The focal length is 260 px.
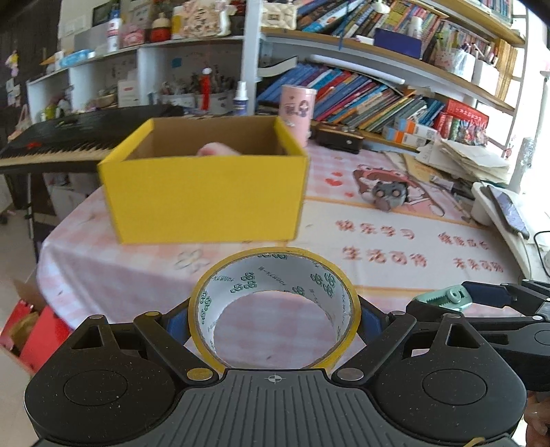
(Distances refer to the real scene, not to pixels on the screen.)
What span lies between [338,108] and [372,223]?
1.671ft

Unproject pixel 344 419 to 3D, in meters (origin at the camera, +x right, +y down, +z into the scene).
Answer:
(0.015, 0.040, 0.044)

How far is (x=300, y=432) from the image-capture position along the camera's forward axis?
4.1cm

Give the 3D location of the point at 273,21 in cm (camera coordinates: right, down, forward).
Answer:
(-0.9, -58.7, 51.6)

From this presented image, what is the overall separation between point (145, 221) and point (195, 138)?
207 millimetres

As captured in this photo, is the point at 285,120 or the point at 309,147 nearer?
the point at 285,120

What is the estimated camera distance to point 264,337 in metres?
0.307

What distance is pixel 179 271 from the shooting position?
0.888 feet

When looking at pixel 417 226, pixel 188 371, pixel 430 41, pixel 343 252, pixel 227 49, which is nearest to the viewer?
pixel 188 371

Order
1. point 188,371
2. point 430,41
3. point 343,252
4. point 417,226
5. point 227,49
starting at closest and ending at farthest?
point 188,371
point 343,252
point 417,226
point 430,41
point 227,49

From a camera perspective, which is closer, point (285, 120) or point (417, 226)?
point (417, 226)

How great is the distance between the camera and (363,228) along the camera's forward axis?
1.223ft

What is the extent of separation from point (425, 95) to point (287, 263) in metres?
0.904

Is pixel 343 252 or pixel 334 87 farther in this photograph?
pixel 334 87

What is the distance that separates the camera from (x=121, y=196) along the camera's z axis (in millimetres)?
248

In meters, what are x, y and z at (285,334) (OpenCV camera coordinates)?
(0.011, 0.117, 0.295)

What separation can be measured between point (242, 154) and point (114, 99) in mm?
806

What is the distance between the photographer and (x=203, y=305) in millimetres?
123

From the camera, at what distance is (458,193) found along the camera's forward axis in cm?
53.1

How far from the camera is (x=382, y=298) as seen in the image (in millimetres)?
268

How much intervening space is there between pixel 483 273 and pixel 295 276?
1.227 feet

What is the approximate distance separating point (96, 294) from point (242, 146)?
1.153 ft

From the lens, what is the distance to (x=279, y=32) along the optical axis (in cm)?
53.4
